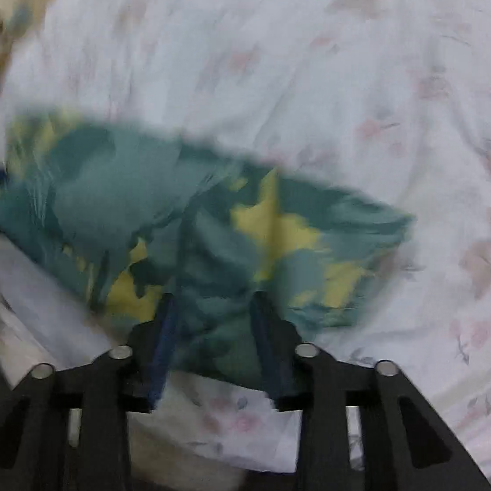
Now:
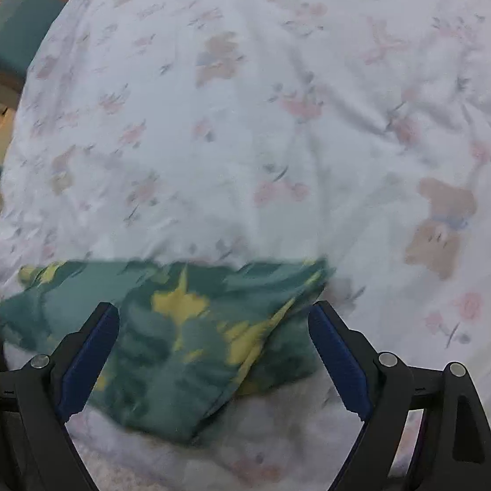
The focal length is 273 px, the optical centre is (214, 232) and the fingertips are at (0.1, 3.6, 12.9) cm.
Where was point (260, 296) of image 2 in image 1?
[363, 235]
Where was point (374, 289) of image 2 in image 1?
[432, 271]
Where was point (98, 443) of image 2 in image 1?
[44, 325]
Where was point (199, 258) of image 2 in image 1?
[277, 153]
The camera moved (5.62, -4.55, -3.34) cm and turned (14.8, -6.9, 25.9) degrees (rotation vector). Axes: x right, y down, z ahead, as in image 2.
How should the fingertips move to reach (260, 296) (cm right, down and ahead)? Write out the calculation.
Match in image 1: (363, 235)
Lens distortion: significant, but it mostly cancels in the depth
Corrected for the turn = (363, 235) rotated by (-14.8, 6.9, -25.9) degrees = (410, 228)
Disparity in x = 410 - 260 = 150 px
Pixels from centre = 410 - 214 = 196 px
Depth = (focal length * move right - pixels from centre * move ahead) / disparity = (273 * 5.62 - 196 * (-3.34)) / 150 = (1534.26 - (-654.64)) / 150 = 2188.9 / 150 = 14.6 cm
Right of the camera = (x - centre x) * depth / focal length = (260 - 214) * 14.6 / 273 = 2.5 cm
Down from the camera = (y - centre y) * depth / focal length = (296 - 232) * 14.6 / 273 = 3.4 cm
Offset = (right, down, depth) - fingertips = (2.5, 3.4, 14.6) - (0.1, 3.6, 12.9) = (2.4, -0.2, 1.7) cm
Between the fingers? no
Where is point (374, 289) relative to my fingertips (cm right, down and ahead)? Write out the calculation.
Match in image 1: (432, 271)
Lens distortion: too large to triangulate
Depth by eye ≈ 14.7 cm
Right of the camera ≈ 10.0 cm
Down from the camera ≈ 3.6 cm
Offset = (right, down, depth) - fingertips = (10.0, 3.6, 14.7) - (0.1, 3.6, 12.9) = (9.9, 0.0, 1.8) cm
Between the fingers? no
